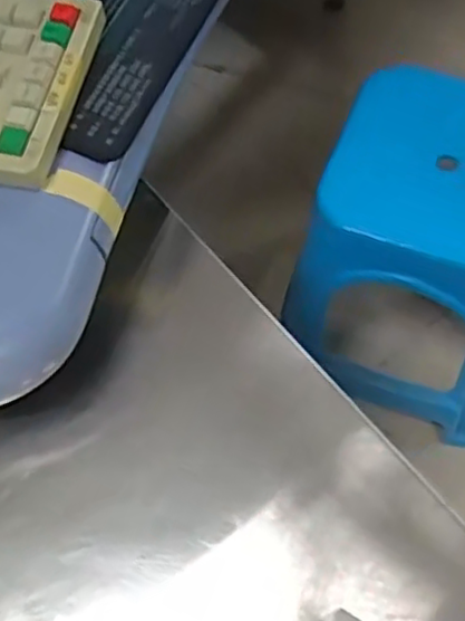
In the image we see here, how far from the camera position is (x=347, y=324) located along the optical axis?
1329 mm

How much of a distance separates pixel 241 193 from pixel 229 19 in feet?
1.286

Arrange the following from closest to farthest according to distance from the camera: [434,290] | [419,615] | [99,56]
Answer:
[419,615] → [99,56] → [434,290]

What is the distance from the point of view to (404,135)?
0.858 metres

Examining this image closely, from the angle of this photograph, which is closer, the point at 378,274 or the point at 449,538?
the point at 449,538

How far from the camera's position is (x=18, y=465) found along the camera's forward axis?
1.774ft

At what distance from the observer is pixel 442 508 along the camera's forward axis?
1.598 feet

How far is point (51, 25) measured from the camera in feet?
1.678

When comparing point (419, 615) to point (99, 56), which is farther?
point (99, 56)

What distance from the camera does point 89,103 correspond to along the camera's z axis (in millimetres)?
518

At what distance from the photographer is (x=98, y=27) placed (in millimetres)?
533

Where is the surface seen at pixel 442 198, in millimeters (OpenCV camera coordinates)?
(246, -131, 840)

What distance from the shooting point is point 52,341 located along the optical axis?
486 millimetres

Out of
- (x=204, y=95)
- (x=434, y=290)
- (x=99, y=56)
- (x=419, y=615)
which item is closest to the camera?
(x=419, y=615)

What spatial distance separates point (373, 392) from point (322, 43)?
889mm

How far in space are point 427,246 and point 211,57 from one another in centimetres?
91.4

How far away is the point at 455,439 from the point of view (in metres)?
1.127

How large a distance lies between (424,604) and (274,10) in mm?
1372

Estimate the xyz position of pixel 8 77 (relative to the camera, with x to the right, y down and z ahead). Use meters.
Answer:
(-0.155, -0.161, 0.502)

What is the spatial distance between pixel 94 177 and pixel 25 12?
5.21 inches

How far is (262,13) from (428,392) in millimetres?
922

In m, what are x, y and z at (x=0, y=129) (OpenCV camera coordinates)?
(-0.153, -0.120, 0.483)

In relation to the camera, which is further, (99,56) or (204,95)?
(204,95)
